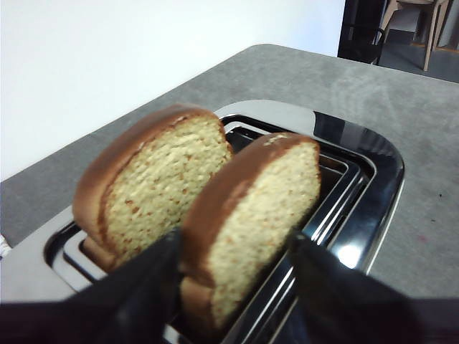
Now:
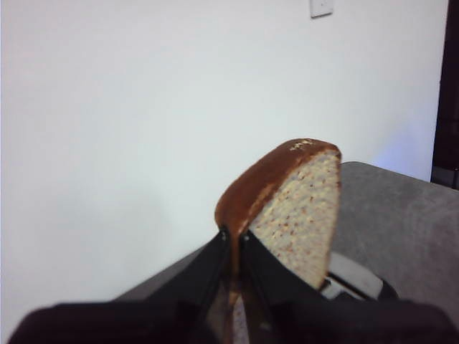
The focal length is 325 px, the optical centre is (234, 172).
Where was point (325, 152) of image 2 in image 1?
moved
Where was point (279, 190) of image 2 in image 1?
moved
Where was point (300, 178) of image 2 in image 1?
moved
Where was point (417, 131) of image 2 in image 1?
[326, 21]
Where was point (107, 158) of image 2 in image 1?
out of view
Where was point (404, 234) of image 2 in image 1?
[334, 113]
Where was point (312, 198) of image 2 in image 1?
moved
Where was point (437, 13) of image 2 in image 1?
out of view
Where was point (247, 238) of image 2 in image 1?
on the gripper
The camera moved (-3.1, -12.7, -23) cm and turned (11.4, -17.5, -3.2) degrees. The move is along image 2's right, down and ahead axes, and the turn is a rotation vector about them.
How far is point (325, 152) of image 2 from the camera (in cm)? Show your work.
In image 1: it moved, so can't triangulate
Estimated depth ~ 15.9 cm
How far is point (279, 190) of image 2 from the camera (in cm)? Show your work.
In image 1: it moved, so can't triangulate
Estimated depth ~ 13.5 cm
